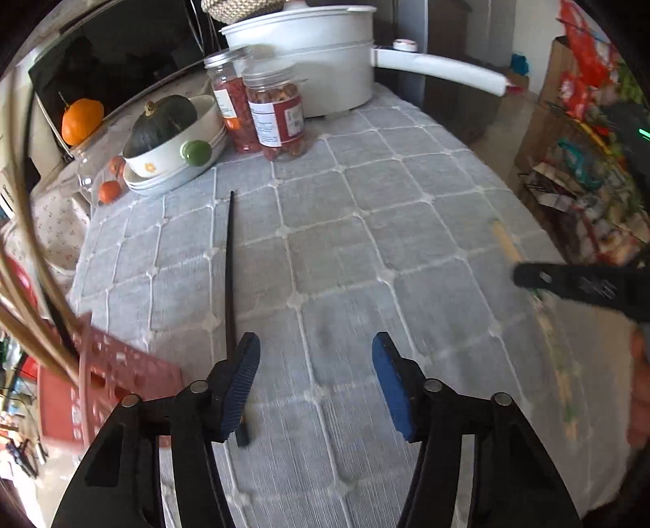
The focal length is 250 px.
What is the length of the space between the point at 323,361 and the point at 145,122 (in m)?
0.342

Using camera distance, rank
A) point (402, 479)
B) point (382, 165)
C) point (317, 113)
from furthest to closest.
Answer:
point (317, 113) → point (382, 165) → point (402, 479)

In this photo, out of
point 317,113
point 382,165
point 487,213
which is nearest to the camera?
point 487,213

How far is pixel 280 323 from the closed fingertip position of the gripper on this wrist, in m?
0.059

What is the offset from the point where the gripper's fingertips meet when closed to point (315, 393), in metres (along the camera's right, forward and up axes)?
(-0.001, 0.023, -0.045)

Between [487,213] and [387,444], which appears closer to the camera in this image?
[387,444]

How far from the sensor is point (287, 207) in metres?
0.241

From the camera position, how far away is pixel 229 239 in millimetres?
228

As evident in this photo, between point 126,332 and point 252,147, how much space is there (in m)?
0.269

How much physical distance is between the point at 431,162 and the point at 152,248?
13.33 inches

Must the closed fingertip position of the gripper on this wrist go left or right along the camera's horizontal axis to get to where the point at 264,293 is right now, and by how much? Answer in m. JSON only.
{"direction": "left", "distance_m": 0.042}

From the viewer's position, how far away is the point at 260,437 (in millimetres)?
141

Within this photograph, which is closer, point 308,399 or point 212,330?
point 308,399

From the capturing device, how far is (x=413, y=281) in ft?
0.613

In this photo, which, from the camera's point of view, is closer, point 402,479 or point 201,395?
point 201,395

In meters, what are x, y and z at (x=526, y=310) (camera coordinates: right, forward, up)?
(0.177, 0.155, -0.031)

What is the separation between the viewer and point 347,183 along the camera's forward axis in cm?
24.8

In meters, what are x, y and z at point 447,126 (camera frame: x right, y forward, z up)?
(0.359, 0.534, 0.411)

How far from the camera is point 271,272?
206 mm

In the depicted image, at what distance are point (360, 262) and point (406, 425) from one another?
14.9 cm

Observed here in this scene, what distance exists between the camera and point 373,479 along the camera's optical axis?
118mm

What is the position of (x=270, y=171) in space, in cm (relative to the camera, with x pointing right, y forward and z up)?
(-5.5, 27.4, 12.2)

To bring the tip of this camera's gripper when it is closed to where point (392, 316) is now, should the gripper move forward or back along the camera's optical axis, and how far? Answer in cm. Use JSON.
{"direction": "forward", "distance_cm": 4.4}

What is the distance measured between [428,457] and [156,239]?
0.999 feet

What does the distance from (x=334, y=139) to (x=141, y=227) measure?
0.275 metres

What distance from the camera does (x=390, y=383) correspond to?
8.5 cm

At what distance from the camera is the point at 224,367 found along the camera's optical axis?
86mm
